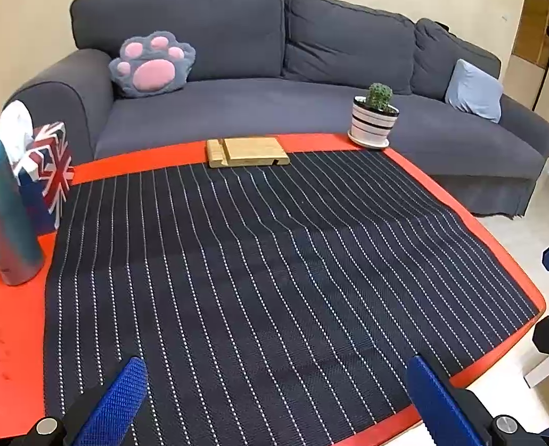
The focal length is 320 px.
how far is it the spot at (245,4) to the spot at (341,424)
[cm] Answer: Roughly 123 cm
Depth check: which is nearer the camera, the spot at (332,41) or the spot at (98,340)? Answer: The spot at (98,340)
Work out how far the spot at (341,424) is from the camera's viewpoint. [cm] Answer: Roughly 20 cm
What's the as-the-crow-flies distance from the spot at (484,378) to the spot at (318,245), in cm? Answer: Roughly 79 cm
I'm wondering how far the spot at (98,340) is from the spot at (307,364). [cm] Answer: Roughly 19 cm
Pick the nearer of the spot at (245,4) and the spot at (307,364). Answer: The spot at (307,364)
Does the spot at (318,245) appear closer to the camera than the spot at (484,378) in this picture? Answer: Yes
